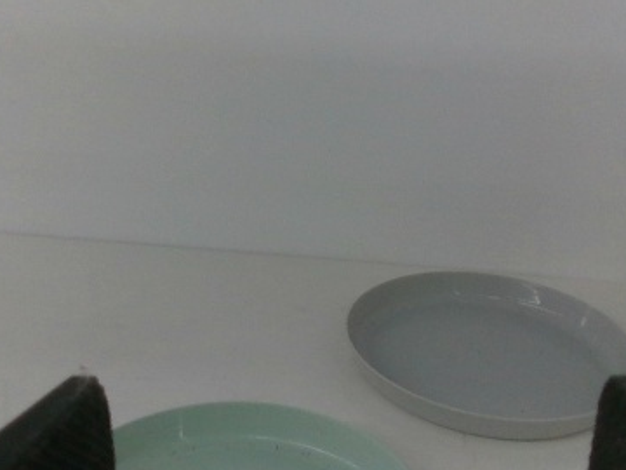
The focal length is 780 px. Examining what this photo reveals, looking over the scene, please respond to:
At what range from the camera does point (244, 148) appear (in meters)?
0.634

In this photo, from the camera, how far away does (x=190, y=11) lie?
0.594m

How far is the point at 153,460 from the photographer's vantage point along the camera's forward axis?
1.351 feet

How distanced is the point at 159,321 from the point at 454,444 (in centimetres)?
22.6

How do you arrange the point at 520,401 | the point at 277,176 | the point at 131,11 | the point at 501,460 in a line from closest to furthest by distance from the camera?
the point at 501,460, the point at 520,401, the point at 131,11, the point at 277,176

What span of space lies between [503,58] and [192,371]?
1.069 ft

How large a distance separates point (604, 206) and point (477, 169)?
10.6cm

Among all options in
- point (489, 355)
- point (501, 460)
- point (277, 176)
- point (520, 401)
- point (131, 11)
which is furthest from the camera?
point (277, 176)

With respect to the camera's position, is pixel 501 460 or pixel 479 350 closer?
pixel 501 460

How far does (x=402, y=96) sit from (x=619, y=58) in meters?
0.162

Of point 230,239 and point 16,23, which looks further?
point 230,239

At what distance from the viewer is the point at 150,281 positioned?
2.007ft

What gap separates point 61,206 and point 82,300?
0.122 metres

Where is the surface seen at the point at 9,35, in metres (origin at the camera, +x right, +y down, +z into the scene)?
(-0.236, -0.155, 0.609)

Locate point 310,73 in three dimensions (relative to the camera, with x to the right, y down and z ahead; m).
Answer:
(-0.002, -0.125, 0.607)

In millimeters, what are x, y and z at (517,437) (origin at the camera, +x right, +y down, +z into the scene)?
(117, 116, 455)

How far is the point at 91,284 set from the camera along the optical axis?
601mm

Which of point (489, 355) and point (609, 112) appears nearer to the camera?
point (489, 355)

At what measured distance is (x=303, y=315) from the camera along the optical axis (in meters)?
0.578

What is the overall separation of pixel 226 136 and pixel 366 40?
0.134 metres

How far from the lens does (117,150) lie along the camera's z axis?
2.103 ft

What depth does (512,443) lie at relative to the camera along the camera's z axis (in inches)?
17.81

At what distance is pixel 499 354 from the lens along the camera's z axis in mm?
544
